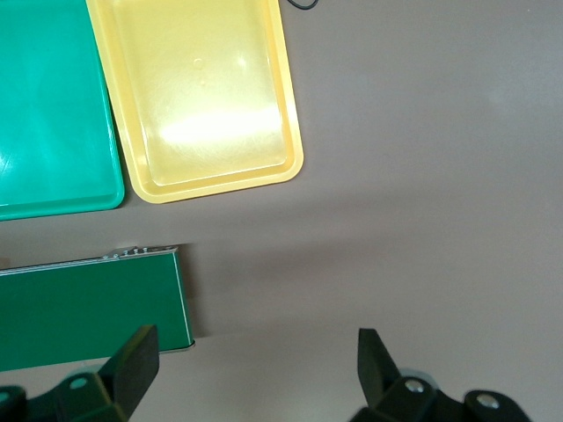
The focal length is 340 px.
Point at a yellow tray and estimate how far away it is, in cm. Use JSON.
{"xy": [196, 69], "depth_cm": 51.7}
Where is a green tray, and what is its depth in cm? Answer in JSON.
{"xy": [59, 160], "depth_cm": 53.1}
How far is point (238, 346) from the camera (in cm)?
59.1
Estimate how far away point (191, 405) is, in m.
0.61
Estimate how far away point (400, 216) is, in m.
0.56
